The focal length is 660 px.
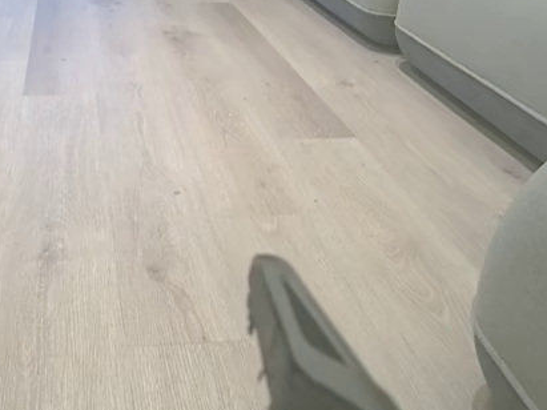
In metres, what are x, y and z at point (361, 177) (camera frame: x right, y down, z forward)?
(0.158, -0.051, 1.278)

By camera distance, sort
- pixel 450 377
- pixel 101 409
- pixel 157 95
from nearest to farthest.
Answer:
pixel 101 409, pixel 450 377, pixel 157 95

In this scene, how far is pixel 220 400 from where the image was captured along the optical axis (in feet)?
2.48

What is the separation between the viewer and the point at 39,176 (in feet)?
3.79

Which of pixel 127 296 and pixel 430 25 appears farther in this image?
pixel 430 25

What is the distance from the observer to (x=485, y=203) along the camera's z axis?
1.24 m

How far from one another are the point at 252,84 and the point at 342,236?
0.68 metres

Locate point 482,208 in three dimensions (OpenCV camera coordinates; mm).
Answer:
(354, 5, 1223)

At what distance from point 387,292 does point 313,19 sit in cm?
145.2

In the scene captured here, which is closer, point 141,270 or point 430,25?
point 141,270

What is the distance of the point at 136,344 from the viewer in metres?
0.82

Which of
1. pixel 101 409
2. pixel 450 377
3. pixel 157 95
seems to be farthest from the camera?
pixel 157 95

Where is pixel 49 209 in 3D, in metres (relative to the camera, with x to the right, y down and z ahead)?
(-0.377, 0.008, 1.061)

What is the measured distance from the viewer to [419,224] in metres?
1.15

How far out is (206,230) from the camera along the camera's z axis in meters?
1.06

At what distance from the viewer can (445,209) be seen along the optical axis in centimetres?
120.1

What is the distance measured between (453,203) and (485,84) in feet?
1.22

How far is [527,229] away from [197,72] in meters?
1.21

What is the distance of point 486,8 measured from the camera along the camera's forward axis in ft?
4.80

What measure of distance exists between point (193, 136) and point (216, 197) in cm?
25.8

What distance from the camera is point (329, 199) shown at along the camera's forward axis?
1193 millimetres

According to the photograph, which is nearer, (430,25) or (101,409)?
(101,409)

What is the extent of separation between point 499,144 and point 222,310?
82.3cm
